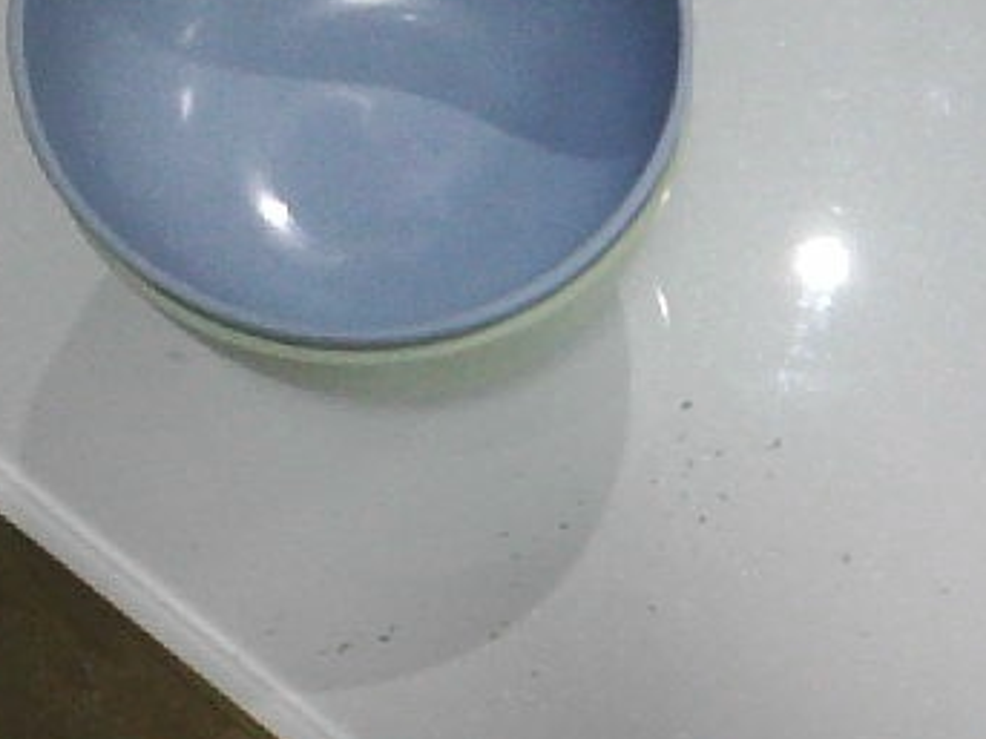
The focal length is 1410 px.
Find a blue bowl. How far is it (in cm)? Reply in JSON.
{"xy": [346, 96], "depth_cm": 34.1}
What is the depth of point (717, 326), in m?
0.347
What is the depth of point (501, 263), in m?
0.327
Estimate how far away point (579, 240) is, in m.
0.319
